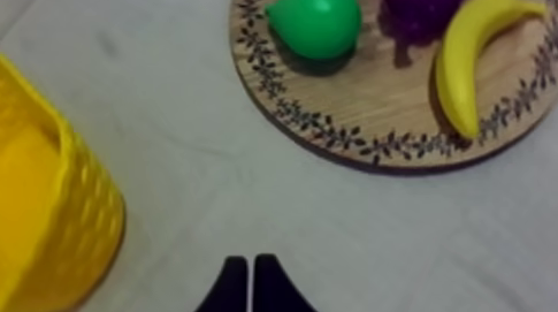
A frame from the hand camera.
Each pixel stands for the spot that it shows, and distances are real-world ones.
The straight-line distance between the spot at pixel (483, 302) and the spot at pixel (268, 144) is 8.4 inches.
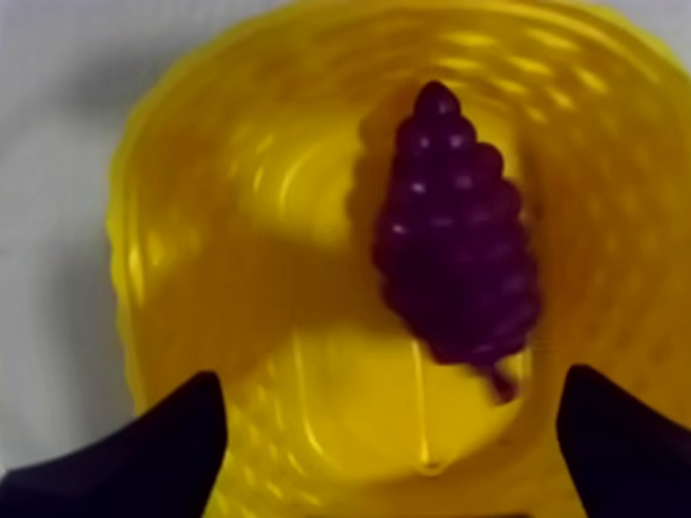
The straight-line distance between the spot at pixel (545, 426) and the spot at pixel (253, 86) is 8.3 inches.
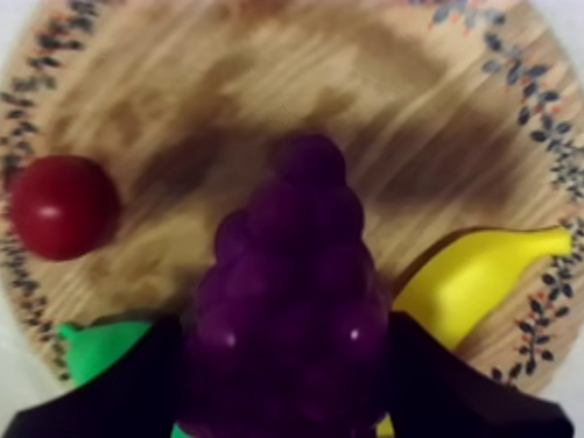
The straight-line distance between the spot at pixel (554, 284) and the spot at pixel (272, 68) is 6.4 inches.
